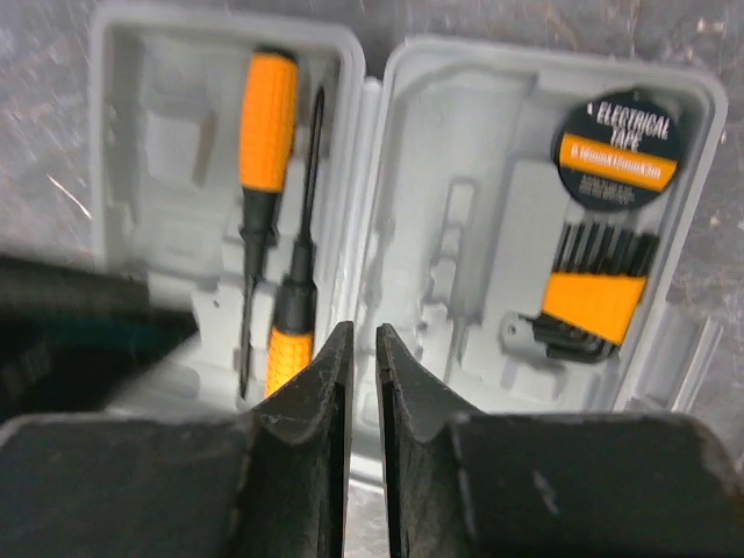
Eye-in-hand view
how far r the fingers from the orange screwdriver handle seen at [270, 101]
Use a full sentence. From the fingertips, the distance to the orange screwdriver handle seen at [270, 101] comes to 10.6 centimetres.
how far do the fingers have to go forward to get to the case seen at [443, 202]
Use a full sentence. Moving straight along its axis, the tool tip reaches the level of the case seen at [443, 202] after 6.9 centimetres.
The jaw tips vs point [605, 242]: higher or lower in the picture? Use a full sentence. The jaw tips are lower in the picture.
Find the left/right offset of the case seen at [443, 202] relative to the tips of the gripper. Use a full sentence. The left-right offset of the case seen at [443, 202] with respect to the end effector is 3.5 centimetres right.
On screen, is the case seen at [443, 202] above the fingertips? Yes.
